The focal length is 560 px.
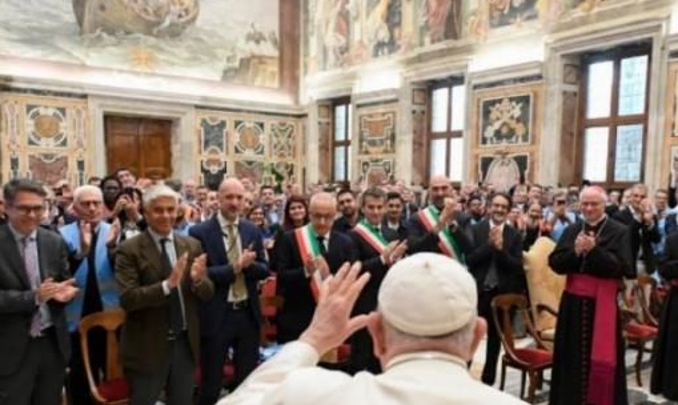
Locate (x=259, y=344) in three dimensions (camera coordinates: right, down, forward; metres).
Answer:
(-0.60, 1.06, 4.16)

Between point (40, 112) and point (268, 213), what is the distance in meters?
8.39

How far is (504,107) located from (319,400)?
12231mm

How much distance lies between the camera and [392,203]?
560 centimetres

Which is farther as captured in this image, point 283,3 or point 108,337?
point 283,3

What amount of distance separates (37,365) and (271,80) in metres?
15.4

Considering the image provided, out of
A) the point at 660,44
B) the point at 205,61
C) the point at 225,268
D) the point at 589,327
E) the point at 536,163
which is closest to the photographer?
the point at 225,268

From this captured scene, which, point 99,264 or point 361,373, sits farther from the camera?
point 99,264

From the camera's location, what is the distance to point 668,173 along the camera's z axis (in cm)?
1002

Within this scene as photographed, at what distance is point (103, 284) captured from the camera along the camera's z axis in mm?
4108

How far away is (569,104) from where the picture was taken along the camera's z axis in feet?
38.4

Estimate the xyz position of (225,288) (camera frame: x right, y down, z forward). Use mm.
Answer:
(-790, 600, 3883)

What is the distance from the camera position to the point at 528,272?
6.16 meters

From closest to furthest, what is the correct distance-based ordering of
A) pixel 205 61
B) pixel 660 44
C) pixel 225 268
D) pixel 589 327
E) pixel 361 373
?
1. pixel 361 373
2. pixel 225 268
3. pixel 589 327
4. pixel 660 44
5. pixel 205 61

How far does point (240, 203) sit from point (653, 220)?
250 inches

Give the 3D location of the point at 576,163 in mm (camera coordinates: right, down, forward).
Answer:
(4955, -811, 11929)

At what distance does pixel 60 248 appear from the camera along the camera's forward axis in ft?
10.9

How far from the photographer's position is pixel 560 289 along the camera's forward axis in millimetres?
6189

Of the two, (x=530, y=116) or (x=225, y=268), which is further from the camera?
(x=530, y=116)

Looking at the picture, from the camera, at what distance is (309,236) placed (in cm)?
450

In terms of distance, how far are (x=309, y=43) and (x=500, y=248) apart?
13981 mm

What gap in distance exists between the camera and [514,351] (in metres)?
4.71

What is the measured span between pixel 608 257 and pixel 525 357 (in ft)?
3.52
